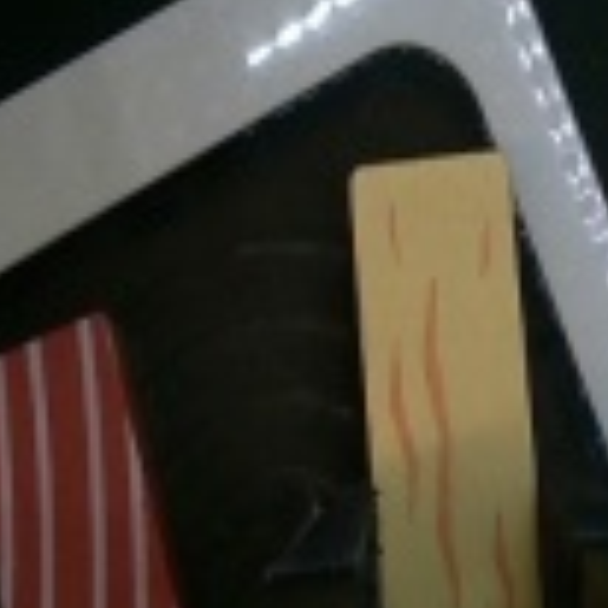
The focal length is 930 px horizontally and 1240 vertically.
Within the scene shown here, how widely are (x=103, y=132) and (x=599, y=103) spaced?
0.09 metres

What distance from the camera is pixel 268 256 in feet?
0.53

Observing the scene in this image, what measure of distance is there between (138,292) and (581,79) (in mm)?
89

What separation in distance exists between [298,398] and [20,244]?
0.166 feet

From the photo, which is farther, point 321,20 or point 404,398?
point 321,20

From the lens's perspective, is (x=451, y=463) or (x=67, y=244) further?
(x=67, y=244)

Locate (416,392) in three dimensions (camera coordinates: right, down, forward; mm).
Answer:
(17, 10, 142)

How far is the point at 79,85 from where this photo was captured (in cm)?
16.7

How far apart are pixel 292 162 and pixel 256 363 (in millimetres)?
27

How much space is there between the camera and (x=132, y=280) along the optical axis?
16.3 cm

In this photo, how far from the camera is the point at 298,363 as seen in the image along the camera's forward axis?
0.517ft

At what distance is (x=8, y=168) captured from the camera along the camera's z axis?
166mm

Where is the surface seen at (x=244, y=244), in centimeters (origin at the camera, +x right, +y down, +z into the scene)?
(-1.0, -0.7, 16.2)

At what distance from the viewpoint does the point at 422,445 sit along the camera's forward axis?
140 mm

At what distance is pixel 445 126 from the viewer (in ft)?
0.53

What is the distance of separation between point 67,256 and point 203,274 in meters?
0.02

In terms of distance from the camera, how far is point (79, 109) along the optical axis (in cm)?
16.6

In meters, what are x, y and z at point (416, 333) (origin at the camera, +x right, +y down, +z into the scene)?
(0.018, 0.004, 0.143)

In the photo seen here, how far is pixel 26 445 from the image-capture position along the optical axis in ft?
0.48

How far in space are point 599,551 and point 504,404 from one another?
0.03 meters
